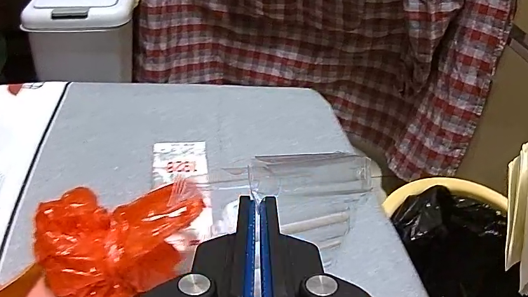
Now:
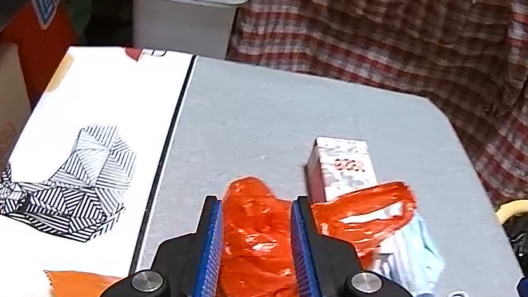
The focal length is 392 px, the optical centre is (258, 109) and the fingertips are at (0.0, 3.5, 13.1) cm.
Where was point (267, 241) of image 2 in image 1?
[68, 242]
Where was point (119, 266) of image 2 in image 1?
out of view
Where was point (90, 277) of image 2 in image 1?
out of view
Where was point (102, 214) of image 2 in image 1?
out of view
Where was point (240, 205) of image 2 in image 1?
[44, 212]
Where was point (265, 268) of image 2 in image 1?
[72, 267]
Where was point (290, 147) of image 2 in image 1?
[145, 156]
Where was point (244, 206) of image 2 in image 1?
[46, 212]
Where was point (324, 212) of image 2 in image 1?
[129, 214]
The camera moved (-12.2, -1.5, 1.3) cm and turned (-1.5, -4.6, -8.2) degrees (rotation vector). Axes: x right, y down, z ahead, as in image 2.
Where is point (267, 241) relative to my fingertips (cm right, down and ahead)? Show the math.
Match in image 1: (68, 242)
Lens distortion: too large to triangulate
Estimated depth ≈ 22.7 cm
Right of the camera ≈ 0.5 cm
Down from the camera ≈ 7.9 cm
Offset = (right, down, depth) - fingertips = (0.5, 7.9, 22.7) - (0.0, 3.5, 13.1) = (0.5, 4.4, 9.6) cm
Between the fingers? no
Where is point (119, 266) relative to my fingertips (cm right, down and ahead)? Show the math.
Match in image 1: out of view, so can't triangulate
Estimated depth ≈ 24.8 cm
Right of the camera ≈ -9.8 cm
Down from the camera ≈ 11.0 cm
Offset = (right, down, depth) - fingertips = (-9.8, 11.0, 24.8) - (0.0, 3.5, 13.1) = (-9.8, 7.5, 11.7) cm
Between the fingers? no
